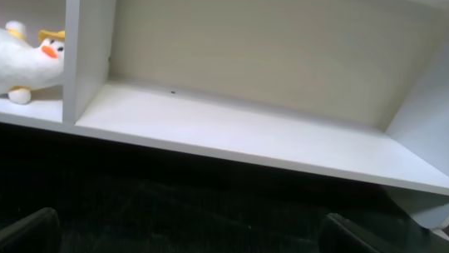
<question>how far do I still have to push forward to be even with the white duck at <2, 66>
A rough figure will do.</question>
<answer>About 8 inches.</answer>
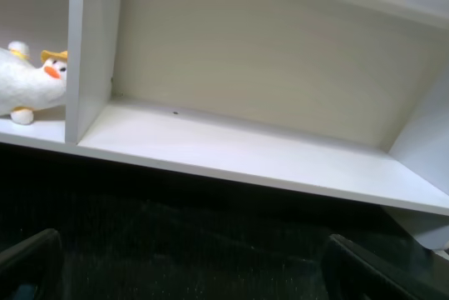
<question>how far do I still have to push forward to be even with the white duck at <4, 87>
A rough figure will do.</question>
<answer>About 8 inches.</answer>
